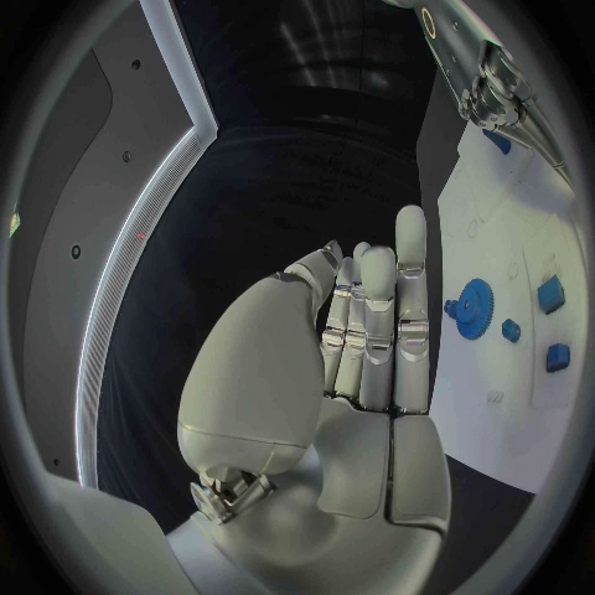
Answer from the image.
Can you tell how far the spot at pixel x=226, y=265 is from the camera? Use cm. Around 78.1 centimeters
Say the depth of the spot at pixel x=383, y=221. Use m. Around 0.652 meters
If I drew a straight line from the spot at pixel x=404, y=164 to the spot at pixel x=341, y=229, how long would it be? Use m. Around 0.546 meters
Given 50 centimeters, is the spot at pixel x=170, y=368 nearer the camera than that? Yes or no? No
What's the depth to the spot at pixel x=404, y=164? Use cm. Around 71.5 centimeters
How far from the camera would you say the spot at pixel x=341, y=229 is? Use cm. Around 68.7 centimeters
